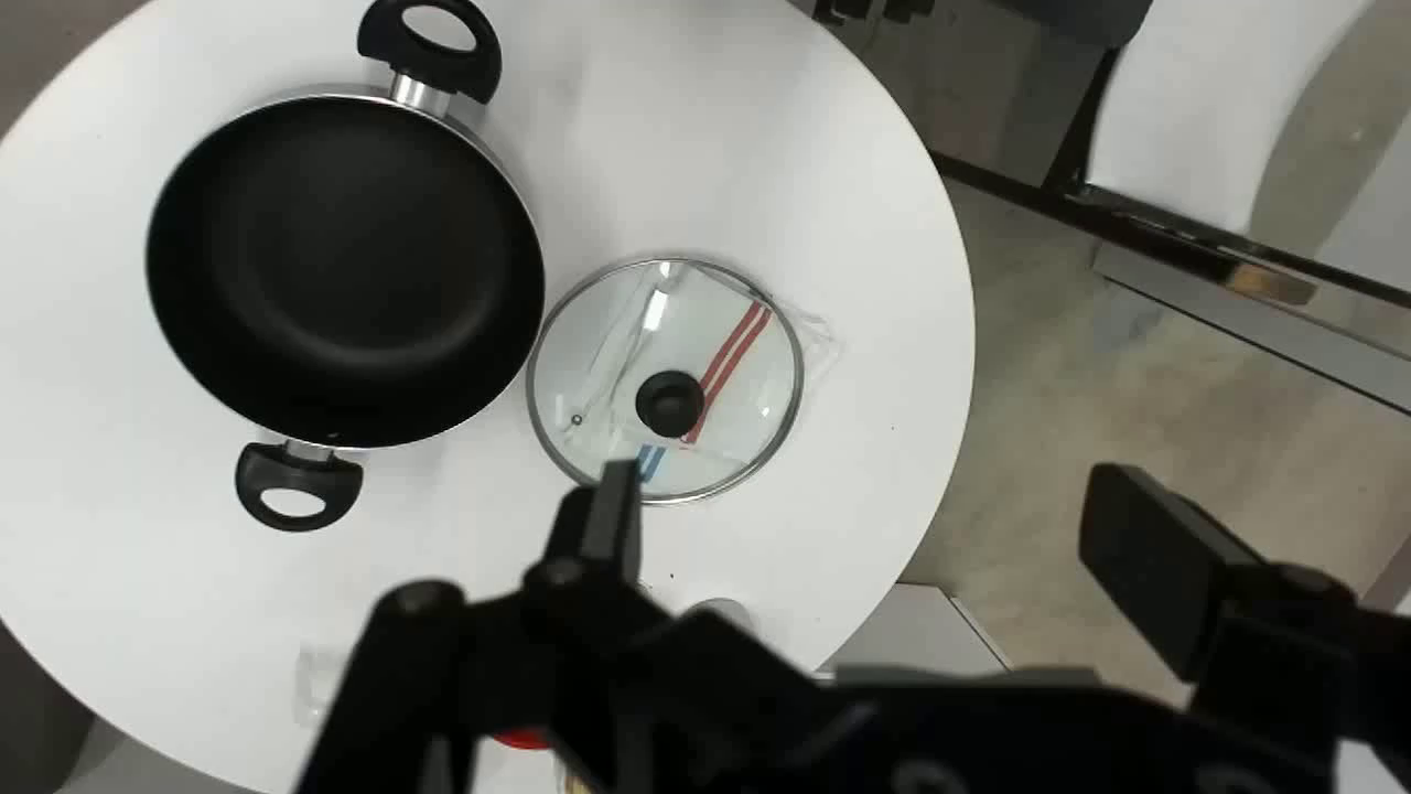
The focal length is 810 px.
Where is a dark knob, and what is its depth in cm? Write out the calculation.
Pixel: (668, 395)
Endpoints: (642, 383), (698, 421)
Size in pixels = sqrt((698 - 642)^2 + (421 - 383)^2) = 68 px
Physical size: about 6.2 cm
Distance = focal length * physical size / size in pixels = 810 * 6.2 / 68 = 73.9 cm
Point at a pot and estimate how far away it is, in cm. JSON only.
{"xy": [345, 263], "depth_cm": 62.8}
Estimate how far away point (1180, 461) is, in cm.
203.6
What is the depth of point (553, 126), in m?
0.62
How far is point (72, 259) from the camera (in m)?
0.58
